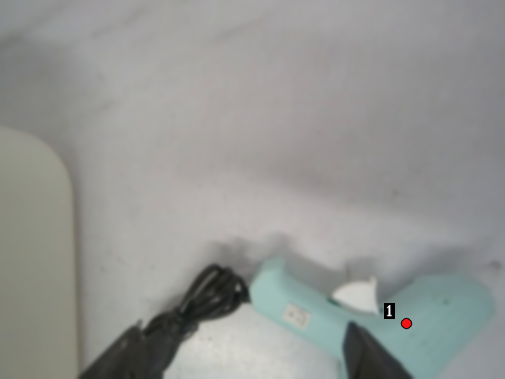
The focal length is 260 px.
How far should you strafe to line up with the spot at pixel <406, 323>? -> Best guess: 3.5 inches right.
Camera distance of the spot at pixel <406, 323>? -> The depth is 5.6 inches.
